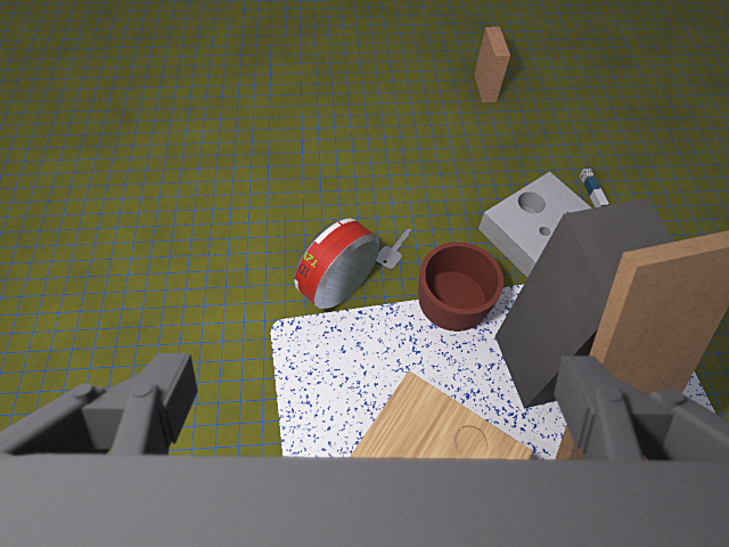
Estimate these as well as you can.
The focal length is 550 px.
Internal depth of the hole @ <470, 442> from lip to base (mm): 3 mm
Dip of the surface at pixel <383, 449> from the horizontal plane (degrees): 0 degrees
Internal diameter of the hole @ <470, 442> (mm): 26 mm
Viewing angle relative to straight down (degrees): 31 degrees
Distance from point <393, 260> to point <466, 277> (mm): 76 mm
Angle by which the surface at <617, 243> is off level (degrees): 0 degrees
